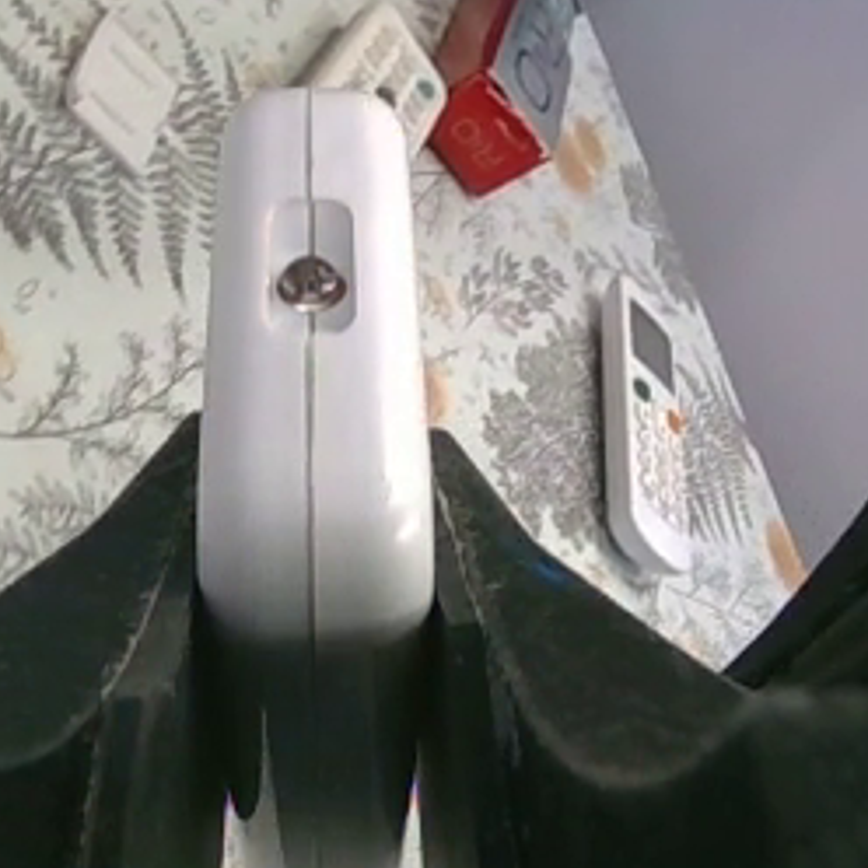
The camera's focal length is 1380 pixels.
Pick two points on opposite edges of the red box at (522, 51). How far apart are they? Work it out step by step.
Actual span ≈ 5.5 cm
Endpoints: (443, 41), (568, 57)
Span in pixels = √((568 - 443)² + (57 - 41)²) = 126 px
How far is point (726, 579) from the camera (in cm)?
64.4
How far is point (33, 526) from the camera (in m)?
0.32
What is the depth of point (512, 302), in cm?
57.2
